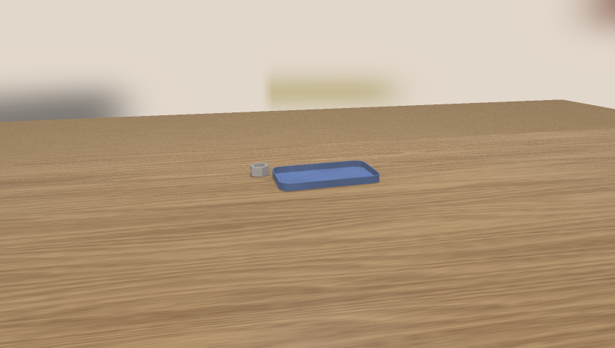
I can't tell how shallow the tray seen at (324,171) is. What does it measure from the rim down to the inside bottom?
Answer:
11 mm.
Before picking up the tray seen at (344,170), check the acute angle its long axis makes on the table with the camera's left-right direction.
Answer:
14°.
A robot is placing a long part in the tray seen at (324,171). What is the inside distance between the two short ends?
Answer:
175 mm.
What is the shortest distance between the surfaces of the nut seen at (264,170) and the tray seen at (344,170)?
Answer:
8 mm.
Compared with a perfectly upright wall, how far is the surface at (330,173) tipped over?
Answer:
90°.
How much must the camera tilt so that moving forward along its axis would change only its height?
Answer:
72°.
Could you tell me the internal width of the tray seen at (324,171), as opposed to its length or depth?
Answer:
97 mm.
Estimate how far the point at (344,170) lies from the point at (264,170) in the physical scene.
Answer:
149 mm.
